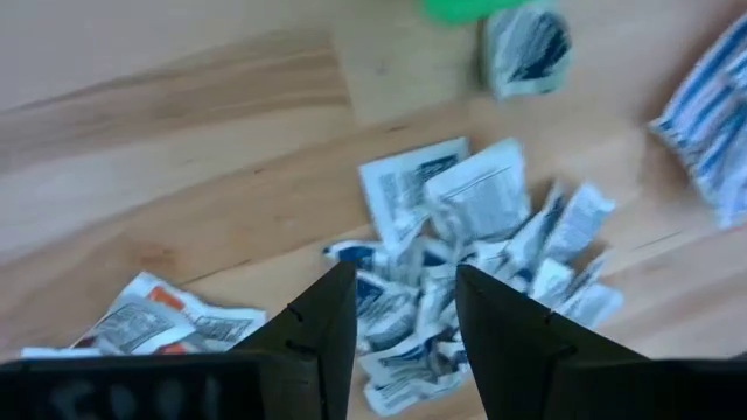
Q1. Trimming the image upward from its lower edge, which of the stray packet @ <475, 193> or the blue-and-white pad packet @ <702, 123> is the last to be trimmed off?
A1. The blue-and-white pad packet.

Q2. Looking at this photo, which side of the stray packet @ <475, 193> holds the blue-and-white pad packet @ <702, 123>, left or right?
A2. Right.

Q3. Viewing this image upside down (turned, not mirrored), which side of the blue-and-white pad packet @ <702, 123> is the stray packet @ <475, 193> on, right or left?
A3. Right.

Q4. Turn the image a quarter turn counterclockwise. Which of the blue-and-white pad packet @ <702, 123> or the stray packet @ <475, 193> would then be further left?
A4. The blue-and-white pad packet.

